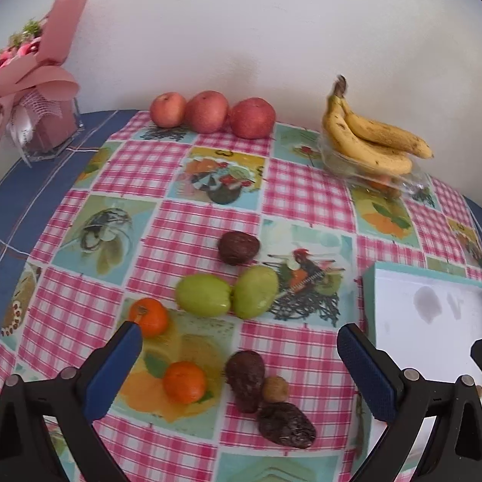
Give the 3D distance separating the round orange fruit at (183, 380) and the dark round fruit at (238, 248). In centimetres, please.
The distance is about 13.2 centimetres.
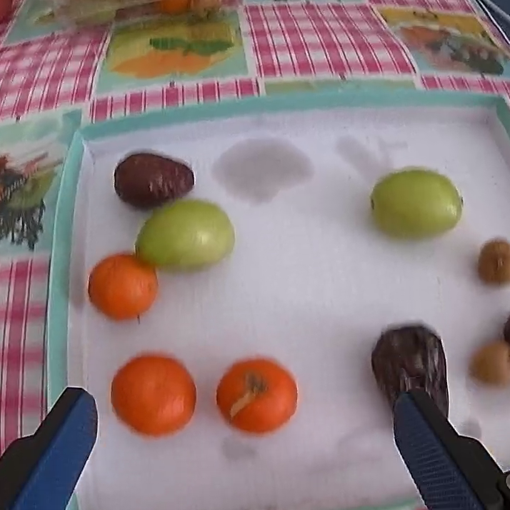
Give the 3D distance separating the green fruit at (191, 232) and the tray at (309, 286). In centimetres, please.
The distance is about 7.1 centimetres.
